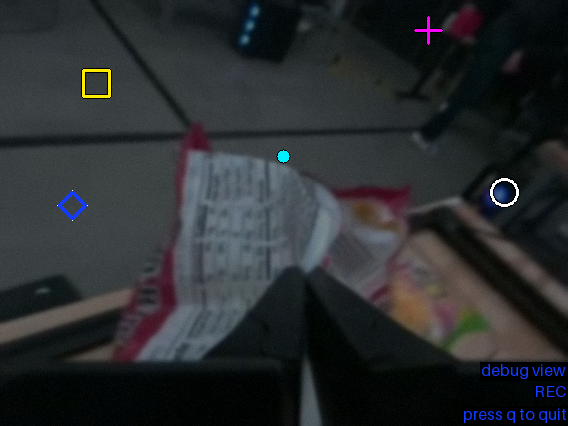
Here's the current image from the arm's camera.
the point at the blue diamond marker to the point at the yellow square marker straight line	1.1 m
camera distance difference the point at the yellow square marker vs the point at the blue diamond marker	0.8 m
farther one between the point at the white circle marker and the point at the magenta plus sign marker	the point at the magenta plus sign marker
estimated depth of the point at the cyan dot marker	2.5 m
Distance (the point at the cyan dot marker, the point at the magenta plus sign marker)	3.3 m
